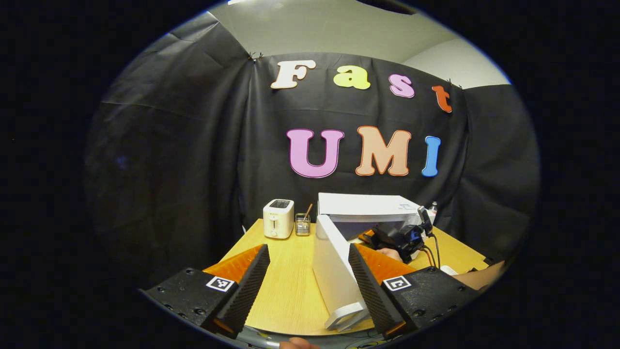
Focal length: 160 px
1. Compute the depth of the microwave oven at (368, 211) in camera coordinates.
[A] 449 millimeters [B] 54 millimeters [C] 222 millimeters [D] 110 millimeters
[A] 449 millimeters
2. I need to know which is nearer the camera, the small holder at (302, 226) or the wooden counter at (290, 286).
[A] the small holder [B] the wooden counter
[B] the wooden counter
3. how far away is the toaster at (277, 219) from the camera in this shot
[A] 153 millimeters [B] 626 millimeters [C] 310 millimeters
[B] 626 millimeters
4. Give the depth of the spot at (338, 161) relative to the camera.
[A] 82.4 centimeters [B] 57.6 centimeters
[A] 82.4 centimeters
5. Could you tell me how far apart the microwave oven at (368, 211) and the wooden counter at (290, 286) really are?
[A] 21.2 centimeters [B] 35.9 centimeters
[B] 35.9 centimeters
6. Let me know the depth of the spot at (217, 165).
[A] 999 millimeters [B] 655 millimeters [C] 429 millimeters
[B] 655 millimeters
